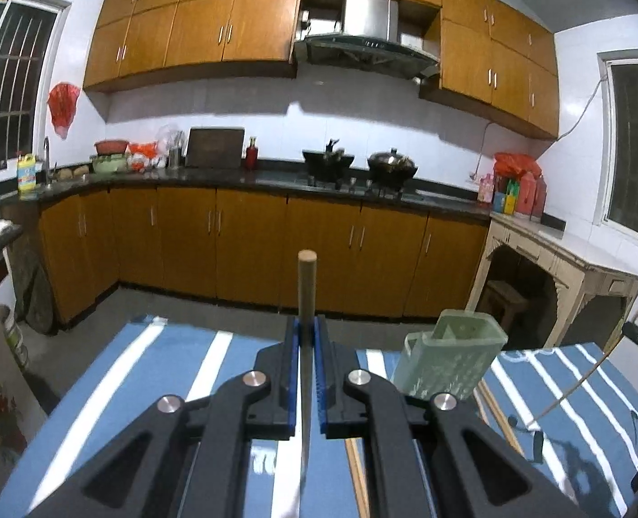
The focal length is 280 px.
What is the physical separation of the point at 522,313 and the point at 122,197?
7.986 feet

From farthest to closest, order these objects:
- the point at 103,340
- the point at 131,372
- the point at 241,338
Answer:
the point at 103,340 → the point at 241,338 → the point at 131,372

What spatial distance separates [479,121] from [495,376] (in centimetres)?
206.4

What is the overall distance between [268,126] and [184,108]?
69.1 centimetres

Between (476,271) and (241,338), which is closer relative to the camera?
(241,338)

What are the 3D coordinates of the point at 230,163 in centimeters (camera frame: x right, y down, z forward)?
(-61.2, -66.7, 179.4)

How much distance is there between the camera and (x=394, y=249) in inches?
58.86

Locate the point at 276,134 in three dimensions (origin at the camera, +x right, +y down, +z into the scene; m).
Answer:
(-0.287, -0.873, 1.786)

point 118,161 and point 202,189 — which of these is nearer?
point 202,189

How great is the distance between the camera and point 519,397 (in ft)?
1.19

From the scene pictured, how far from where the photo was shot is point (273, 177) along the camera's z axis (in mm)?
1583

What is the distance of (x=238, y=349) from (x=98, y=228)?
1511mm

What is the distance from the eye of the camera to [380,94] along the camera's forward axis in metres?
1.69

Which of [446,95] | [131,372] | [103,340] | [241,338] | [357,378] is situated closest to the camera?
[357,378]

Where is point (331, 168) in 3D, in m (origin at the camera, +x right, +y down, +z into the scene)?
(0.072, -0.514, 1.529)

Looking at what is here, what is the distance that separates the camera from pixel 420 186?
191.3 cm

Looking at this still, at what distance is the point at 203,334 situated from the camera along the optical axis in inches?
17.67

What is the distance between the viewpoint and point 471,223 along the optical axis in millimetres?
1427

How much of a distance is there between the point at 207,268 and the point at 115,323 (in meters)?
0.67

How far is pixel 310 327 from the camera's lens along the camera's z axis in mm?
115

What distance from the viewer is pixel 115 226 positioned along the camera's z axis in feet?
4.67

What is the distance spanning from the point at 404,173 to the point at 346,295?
0.80 m
